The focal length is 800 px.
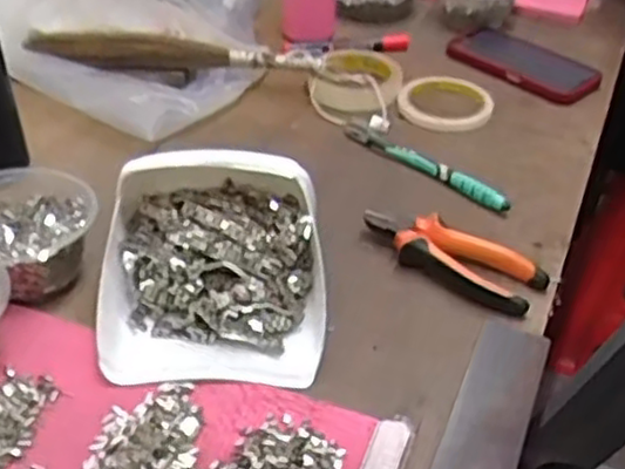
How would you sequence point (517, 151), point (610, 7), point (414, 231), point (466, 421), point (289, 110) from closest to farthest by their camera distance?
point (466, 421), point (414, 231), point (517, 151), point (289, 110), point (610, 7)

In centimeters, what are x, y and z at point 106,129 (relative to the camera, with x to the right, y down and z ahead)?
(-19.1, -9.6, 75.9)

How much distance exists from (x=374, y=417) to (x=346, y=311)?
0.114 metres

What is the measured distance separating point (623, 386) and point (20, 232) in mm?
694

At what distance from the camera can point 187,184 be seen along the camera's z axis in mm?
629

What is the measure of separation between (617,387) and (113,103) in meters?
0.654

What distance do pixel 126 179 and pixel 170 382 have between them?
164 mm

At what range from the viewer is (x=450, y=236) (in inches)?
25.02

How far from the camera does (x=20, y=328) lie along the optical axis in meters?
0.564

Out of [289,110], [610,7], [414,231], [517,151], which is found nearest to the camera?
[414,231]

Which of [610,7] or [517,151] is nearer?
[517,151]

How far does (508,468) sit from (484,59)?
1.817 feet

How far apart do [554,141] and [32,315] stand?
0.515m

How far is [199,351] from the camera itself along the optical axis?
21.56 inches

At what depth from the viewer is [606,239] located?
4.517 feet

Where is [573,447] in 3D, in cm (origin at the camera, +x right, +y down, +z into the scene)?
(34.6, 28.1, 103.3)

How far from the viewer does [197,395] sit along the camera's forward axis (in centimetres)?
51.4

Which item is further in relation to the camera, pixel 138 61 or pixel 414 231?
pixel 138 61

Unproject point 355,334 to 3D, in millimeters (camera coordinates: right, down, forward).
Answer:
(32, 73, 578)

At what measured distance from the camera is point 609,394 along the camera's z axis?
37.61 inches

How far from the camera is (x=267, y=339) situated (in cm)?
55.9

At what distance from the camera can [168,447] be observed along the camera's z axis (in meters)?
0.474
